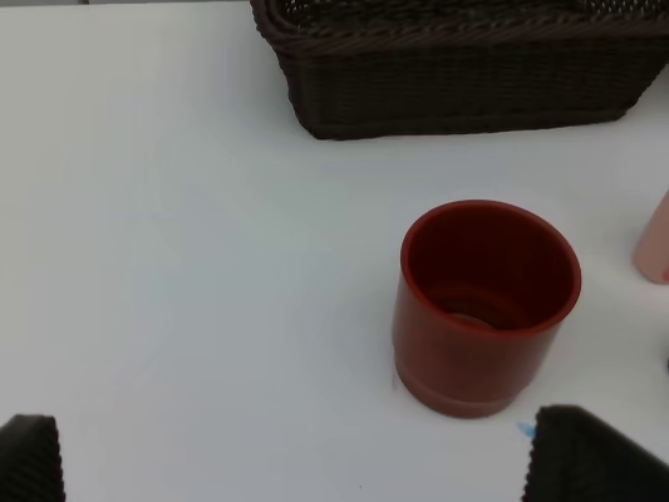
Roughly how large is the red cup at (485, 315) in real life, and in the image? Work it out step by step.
True size ≈ 11.4 cm
Edges: (475, 416), (497, 203)
Size in the image = √((497 - 475)² + (416 - 203)²) = 214 px
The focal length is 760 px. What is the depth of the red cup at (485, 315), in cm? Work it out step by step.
Distance from the camera = focal length · true size / size in the image = 760 · 11.4 / 214 = 40.5 cm
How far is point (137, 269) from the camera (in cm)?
47.9
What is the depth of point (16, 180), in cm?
52.6
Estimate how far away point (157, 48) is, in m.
0.628
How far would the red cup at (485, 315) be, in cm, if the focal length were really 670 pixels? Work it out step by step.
Distance from the camera = focal length · true size / size in the image = 670 · 11.4 / 214 = 35.7 cm
